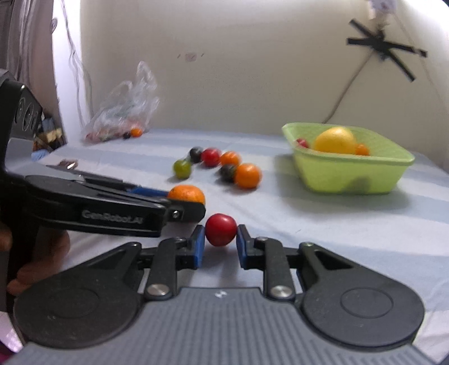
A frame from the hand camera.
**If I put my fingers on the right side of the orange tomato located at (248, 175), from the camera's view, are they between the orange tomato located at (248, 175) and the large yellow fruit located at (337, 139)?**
yes

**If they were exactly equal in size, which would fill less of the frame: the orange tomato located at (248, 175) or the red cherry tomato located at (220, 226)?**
the orange tomato

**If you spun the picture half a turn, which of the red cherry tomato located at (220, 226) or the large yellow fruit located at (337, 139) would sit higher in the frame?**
the red cherry tomato

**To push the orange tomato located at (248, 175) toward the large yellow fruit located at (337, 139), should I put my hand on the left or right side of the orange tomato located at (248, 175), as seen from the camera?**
left

